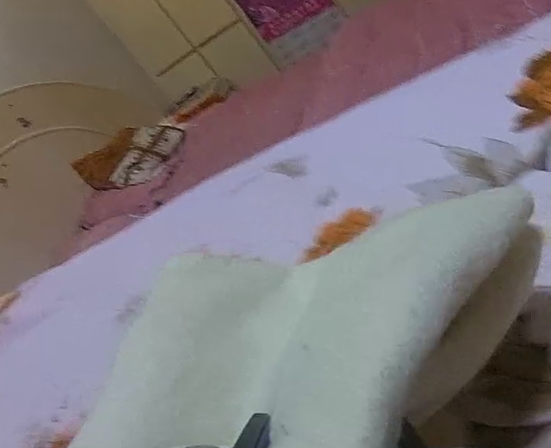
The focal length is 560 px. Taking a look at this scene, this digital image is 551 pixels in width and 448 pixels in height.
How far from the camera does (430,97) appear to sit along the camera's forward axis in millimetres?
444

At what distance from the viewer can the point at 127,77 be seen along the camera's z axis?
2.661 meters

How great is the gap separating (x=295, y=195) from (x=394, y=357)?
0.337 metres

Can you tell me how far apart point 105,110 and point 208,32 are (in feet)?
2.173

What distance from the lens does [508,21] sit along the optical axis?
1.137m

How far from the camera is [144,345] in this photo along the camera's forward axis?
0.567 feet

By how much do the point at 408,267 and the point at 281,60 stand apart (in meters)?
2.645

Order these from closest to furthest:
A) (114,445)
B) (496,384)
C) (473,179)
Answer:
1. (114,445)
2. (496,384)
3. (473,179)

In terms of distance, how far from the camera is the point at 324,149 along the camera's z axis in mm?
487

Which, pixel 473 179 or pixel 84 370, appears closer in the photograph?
pixel 473 179

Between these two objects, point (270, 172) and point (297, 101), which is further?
point (297, 101)

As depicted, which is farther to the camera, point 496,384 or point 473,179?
point 473,179

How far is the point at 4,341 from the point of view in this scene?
668mm

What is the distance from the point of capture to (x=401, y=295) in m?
0.140

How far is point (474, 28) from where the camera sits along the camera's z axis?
3.974 ft

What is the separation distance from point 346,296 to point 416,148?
0.272 m

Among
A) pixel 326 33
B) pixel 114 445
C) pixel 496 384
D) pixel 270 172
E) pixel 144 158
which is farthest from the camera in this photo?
pixel 326 33

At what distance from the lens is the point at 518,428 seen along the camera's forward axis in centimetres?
19.0

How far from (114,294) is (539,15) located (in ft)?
3.411

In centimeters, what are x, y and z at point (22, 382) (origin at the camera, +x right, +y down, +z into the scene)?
(-28.2, 16.4, 55.0)

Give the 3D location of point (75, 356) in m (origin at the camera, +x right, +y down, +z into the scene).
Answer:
(-0.197, 0.123, 0.510)

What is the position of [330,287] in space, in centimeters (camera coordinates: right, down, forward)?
(1.6, 1.8, 15.6)

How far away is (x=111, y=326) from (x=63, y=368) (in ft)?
0.225
